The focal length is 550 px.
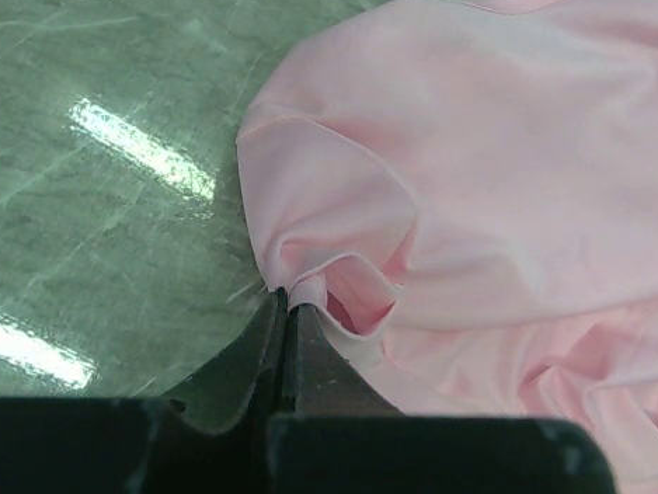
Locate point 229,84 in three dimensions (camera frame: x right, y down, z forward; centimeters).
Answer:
(-4.9, -8.0, 26.7)

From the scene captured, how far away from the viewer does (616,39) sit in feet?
1.017

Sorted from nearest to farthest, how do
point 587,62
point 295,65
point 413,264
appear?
point 295,65 → point 413,264 → point 587,62

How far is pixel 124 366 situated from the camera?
0.256 m

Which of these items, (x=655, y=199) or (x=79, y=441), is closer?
(x=79, y=441)

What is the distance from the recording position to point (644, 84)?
314mm

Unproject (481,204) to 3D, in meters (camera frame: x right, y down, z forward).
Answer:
(0.081, -0.023, 0.295)

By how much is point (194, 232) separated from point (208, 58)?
8.5cm

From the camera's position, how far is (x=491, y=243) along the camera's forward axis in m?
0.290

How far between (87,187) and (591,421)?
0.987 ft

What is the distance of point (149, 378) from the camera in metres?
0.259

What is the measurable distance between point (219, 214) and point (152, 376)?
8.4 centimetres

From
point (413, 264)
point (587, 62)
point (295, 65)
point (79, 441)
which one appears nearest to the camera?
point (79, 441)

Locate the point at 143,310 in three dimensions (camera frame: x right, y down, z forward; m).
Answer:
(-0.088, 0.030, 0.258)

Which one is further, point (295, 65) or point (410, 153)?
point (410, 153)

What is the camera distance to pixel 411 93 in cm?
27.2

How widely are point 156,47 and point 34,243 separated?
0.107 meters

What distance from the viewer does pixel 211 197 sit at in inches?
10.47

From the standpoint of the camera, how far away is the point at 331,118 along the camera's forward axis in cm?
25.2

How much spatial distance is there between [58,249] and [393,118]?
0.169 meters

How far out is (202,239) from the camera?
0.265 m

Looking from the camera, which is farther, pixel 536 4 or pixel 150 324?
pixel 536 4

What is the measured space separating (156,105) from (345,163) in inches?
3.93
